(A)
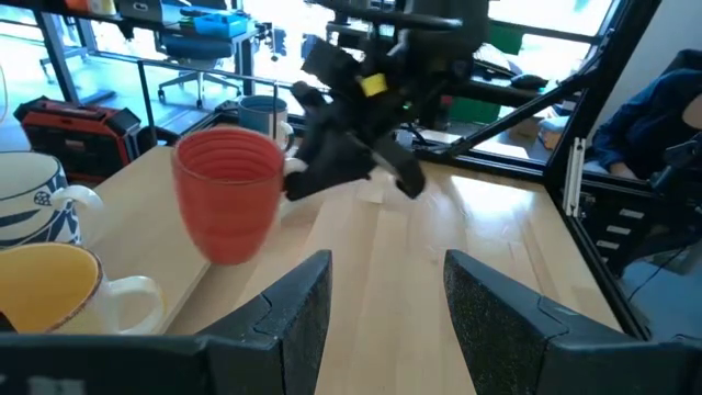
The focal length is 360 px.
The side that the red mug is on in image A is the left.
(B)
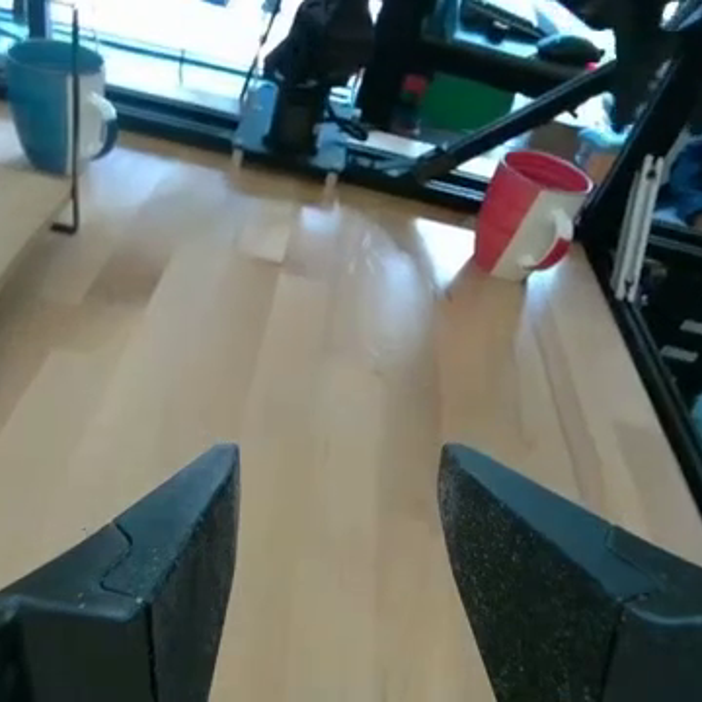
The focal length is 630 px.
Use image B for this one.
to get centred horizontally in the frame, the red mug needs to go left.
